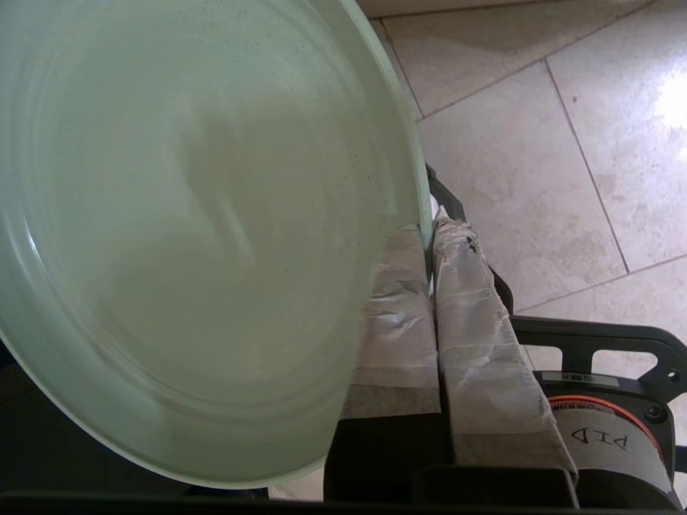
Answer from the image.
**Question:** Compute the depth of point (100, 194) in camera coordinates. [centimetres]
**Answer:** Its depth is about 19.2 centimetres.

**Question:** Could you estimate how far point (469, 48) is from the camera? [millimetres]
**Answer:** Roughly 661 millimetres.

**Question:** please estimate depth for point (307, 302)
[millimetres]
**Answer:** I'd say 180 millimetres.

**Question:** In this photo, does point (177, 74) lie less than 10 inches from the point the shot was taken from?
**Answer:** Yep

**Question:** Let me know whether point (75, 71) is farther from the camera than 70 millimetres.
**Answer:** Yep

